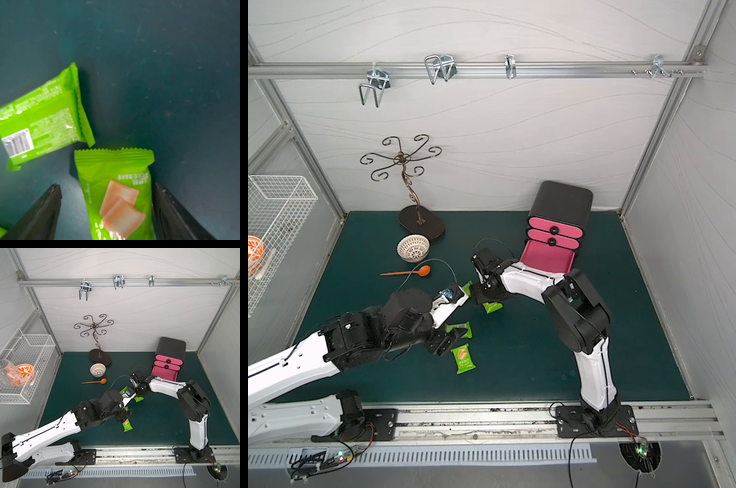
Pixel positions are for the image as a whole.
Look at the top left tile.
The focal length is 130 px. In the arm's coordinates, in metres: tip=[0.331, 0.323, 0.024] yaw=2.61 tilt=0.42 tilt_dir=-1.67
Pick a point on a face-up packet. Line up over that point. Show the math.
Face-up packet: pixel (115, 197)
Spot straight below the gripper: (103, 193)
Error right in the image ≈ 0.010 m
Error up in the image ≈ 0.007 m, after correcting for the viewing angle (in raw pixels, the point is below the landing spot)
Image right, in the arm's axes = (cos(yaw), sin(yaw)) = (cos(2.61), sin(2.61)) = (-0.862, 0.507)
Image up, in the arm's axes = (-sin(yaw), cos(yaw)) = (-0.507, -0.862)
Move = error right × image right + error up × image up = 0.010 × (-0.862, 0.507) + 0.007 × (-0.507, -0.862) = (-0.012, -0.001) m
New position = tip + move = (0.331, 0.323) + (-0.012, -0.001) = (0.319, 0.322) m
Distance to move = √((-0.012)² + (-0.001)²) = 0.012 m
Lined up already (within 0.02 m)? 0.012 < 0.02, so yes
